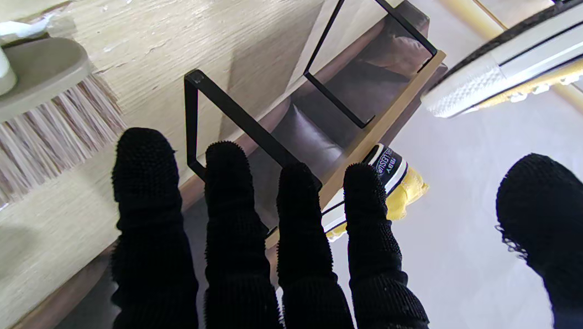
### Judging by depth only, is the spot at pixel (167, 8) nearer to the viewer than the spot at pixel (434, 152)?
Yes

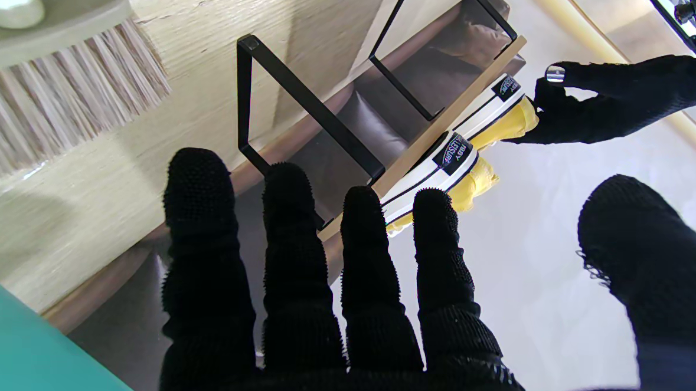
### Judging by depth only, is the spot at pixel (6, 9) nearer to the viewer than the spot at pixel (9, 210)?
Yes

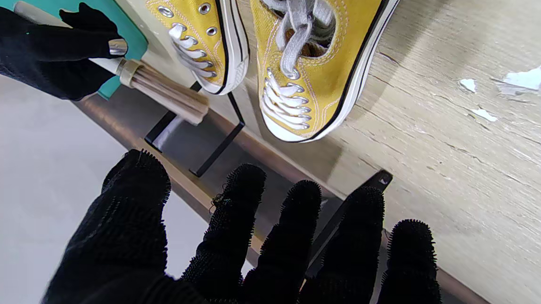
### Judging by depth only, is the spot at pixel (322, 157) nearer to the viewer than the spot at pixel (168, 18)?
No

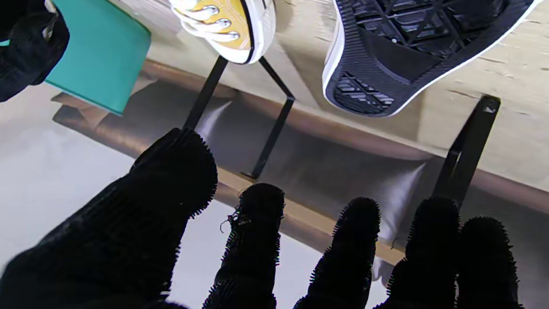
### Judging by depth only, is the spot at pixel (491, 234) nearer to the viewer than the spot at pixel (38, 113)?
Yes

